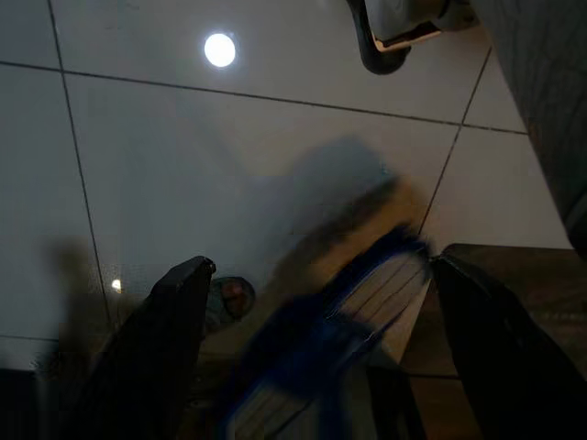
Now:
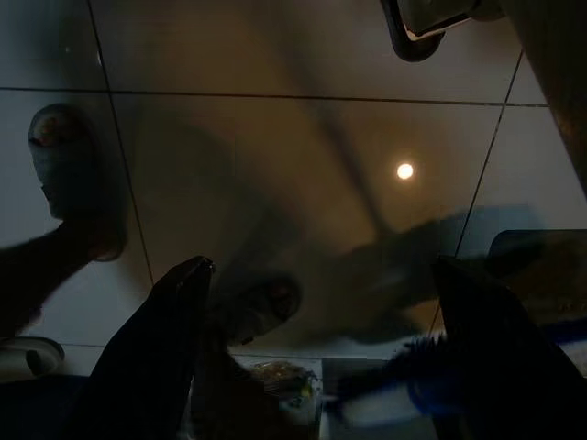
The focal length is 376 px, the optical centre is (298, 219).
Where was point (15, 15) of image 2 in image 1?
out of view
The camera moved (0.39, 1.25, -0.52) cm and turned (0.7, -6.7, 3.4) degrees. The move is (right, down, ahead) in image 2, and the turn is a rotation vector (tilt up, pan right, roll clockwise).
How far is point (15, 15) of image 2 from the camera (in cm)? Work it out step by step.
In image 1: out of view, so can't triangulate
Estimated depth ≈ 50.2 cm
